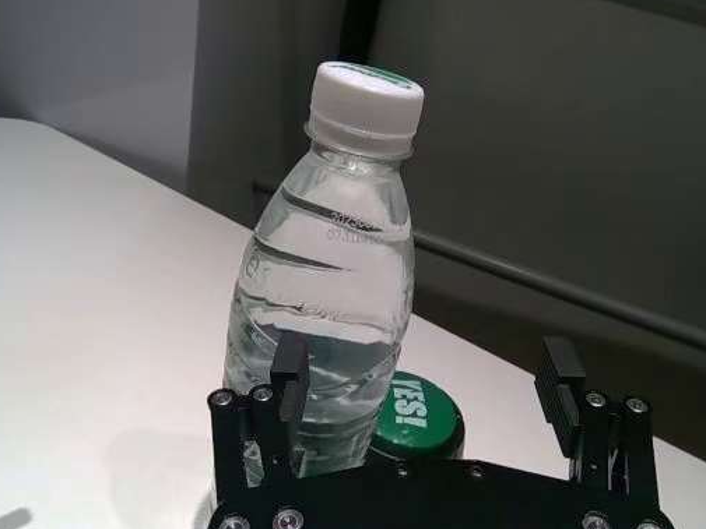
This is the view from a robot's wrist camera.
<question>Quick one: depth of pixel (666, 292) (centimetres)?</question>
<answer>84.4</answer>
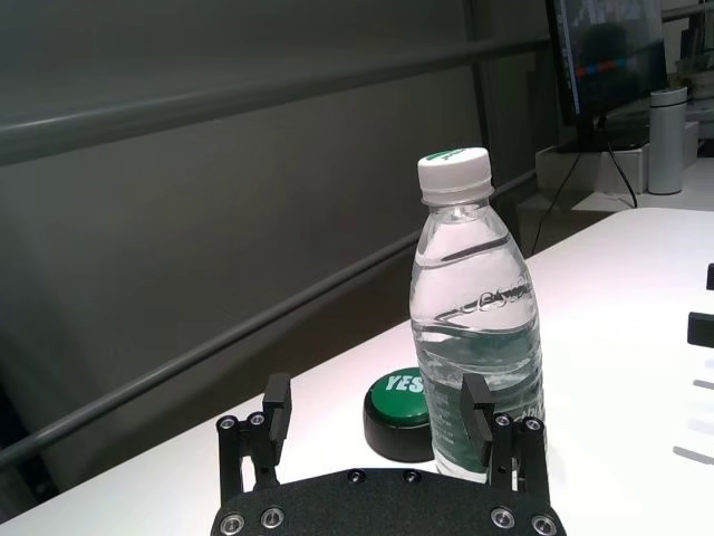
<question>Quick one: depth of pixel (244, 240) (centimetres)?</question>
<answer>91.6</answer>
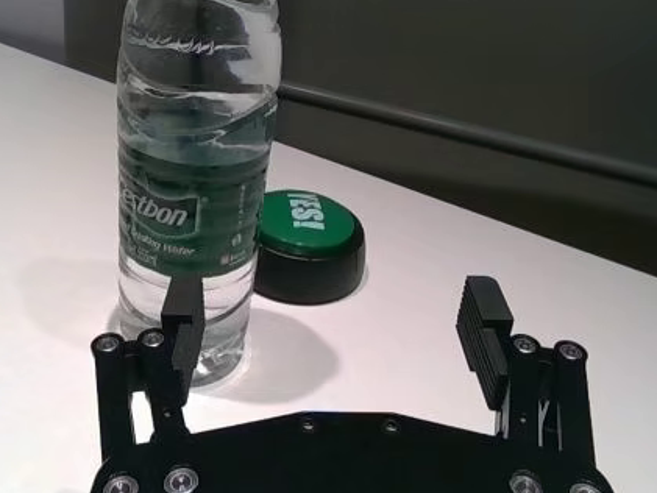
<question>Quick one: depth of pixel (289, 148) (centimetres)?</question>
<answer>53.3</answer>
